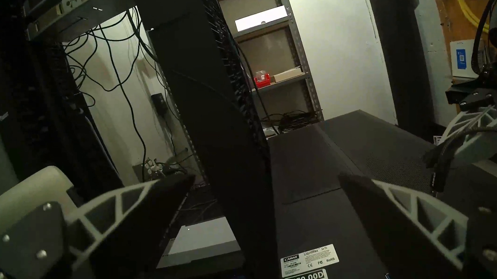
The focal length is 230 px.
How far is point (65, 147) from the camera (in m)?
0.680
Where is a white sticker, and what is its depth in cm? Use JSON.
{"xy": [313, 259], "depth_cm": 26.4}
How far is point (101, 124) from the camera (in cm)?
107.2
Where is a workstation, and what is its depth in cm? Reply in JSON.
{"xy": [331, 188], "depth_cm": 39.4}
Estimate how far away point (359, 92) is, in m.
1.821
